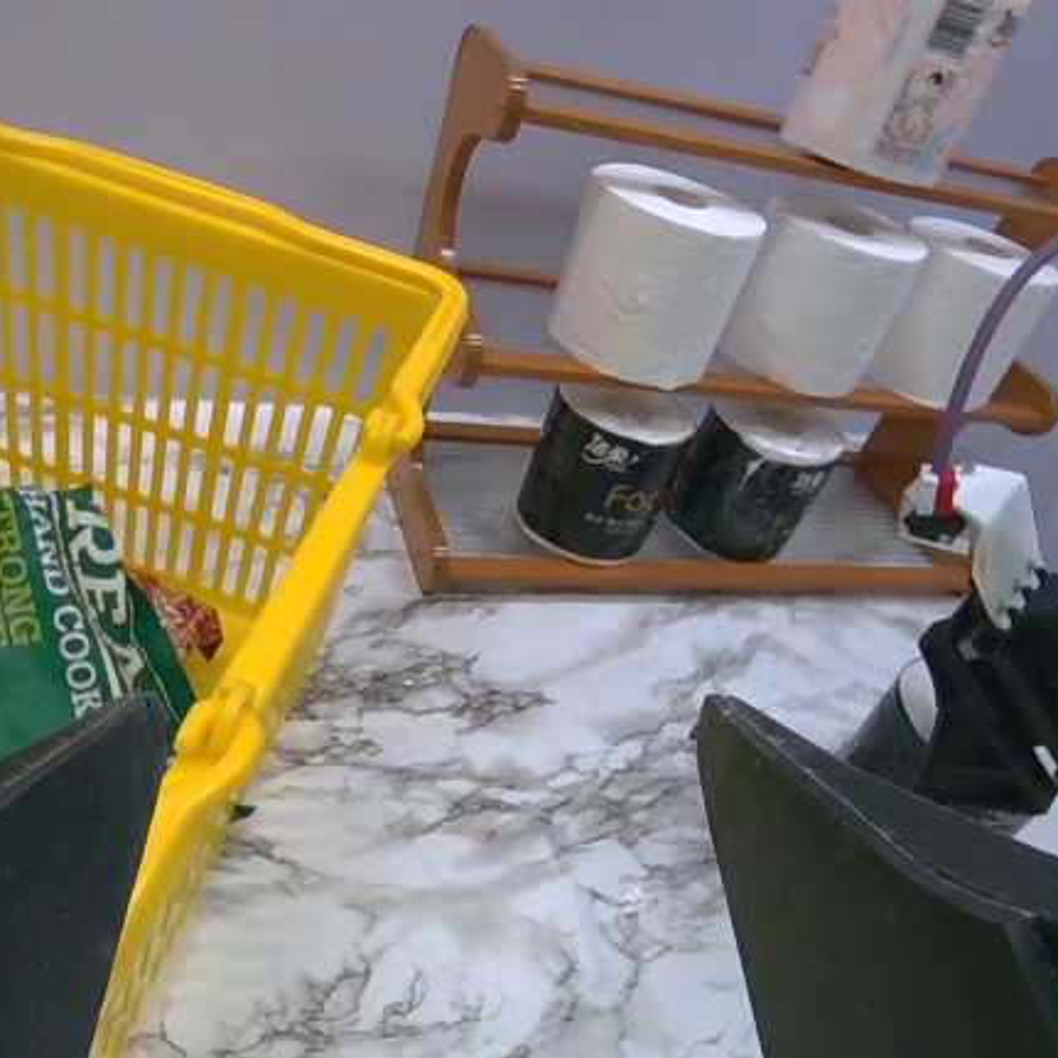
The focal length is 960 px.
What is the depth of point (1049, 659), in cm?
43.2
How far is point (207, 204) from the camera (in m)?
0.457
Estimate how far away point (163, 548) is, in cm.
57.9
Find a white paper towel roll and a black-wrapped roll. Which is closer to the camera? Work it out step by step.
White paper towel roll: at (661, 258), depth ≈ 55.5 cm
Black-wrapped roll: at (612, 447), depth ≈ 62.3 cm
Compare the depths: 55.5 < 62.3
Closer to the camera: white paper towel roll
